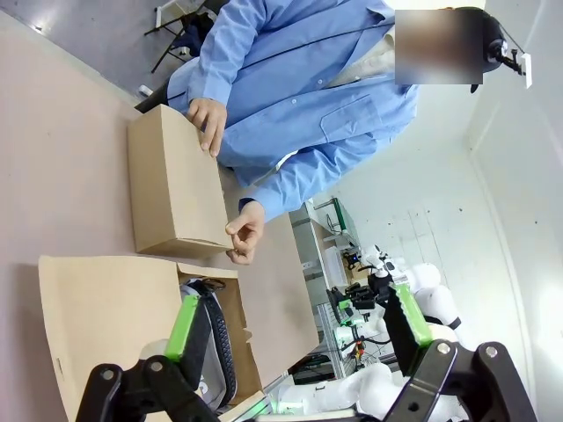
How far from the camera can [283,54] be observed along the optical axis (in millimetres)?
638

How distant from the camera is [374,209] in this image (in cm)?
346.9

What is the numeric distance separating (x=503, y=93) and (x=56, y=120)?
10.151 feet

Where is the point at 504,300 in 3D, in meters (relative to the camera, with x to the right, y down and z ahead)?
(2.331, 0.884, 2.679)

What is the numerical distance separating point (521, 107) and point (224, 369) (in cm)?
283.3

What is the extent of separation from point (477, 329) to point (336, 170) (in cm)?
298.6

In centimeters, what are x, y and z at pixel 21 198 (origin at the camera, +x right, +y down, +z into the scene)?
(-31.1, -2.1, 29.2)

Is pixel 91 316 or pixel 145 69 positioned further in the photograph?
pixel 145 69

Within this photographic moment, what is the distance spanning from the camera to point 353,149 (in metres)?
0.779

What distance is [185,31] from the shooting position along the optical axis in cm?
200.2

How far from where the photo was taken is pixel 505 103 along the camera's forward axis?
7.319 ft

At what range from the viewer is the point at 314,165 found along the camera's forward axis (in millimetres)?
771

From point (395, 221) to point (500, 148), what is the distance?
1.395 meters

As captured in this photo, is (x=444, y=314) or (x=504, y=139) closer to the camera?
(x=444, y=314)

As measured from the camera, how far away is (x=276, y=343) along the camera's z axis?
0.838m

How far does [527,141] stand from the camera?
6.775 feet

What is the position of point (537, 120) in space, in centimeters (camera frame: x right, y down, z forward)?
(200.7, -74.1, 183.5)

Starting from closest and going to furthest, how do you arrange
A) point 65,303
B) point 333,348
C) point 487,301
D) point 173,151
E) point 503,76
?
point 65,303 → point 173,151 → point 333,348 → point 503,76 → point 487,301

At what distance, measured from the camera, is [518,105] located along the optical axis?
203.4cm

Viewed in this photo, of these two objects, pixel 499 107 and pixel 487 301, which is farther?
pixel 487 301

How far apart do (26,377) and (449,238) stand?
3519 millimetres

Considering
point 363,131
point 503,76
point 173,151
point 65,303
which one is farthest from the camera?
point 503,76

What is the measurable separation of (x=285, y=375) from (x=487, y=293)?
8.894 feet
